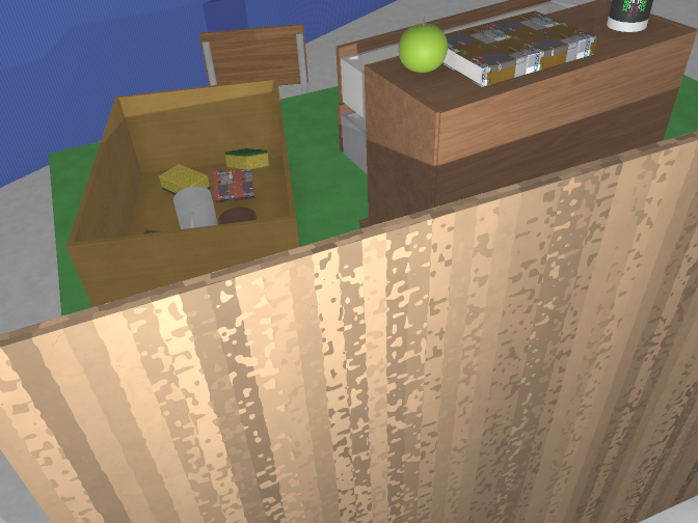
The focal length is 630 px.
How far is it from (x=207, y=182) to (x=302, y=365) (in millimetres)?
855

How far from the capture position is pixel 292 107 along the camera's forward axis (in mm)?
1907

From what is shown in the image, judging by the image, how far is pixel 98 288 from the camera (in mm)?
1129

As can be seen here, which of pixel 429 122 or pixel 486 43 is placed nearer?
pixel 429 122

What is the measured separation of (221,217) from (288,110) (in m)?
0.59

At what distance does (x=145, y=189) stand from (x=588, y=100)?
42.37 inches

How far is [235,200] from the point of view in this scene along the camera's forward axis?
5.016ft

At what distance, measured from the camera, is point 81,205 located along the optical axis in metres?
1.15

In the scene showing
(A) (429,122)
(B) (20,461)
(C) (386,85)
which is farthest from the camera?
(C) (386,85)

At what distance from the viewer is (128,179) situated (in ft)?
4.93

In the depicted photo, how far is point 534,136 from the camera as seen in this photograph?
97.8 cm

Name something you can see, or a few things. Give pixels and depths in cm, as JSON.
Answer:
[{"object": "sponge", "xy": [246, 159], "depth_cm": 145.4}, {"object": "book", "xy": [515, 47], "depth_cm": 94.6}, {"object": "box", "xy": [233, 185], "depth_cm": 150.6}]

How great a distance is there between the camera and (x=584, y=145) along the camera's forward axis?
105.2cm

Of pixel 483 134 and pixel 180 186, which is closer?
pixel 483 134

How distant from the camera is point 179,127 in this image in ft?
5.19

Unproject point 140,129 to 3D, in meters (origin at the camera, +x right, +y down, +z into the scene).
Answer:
(-0.530, -0.337, 1.569)

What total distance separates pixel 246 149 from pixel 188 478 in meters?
0.87

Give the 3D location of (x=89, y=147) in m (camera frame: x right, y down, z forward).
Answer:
(-0.749, -0.329, 1.776)
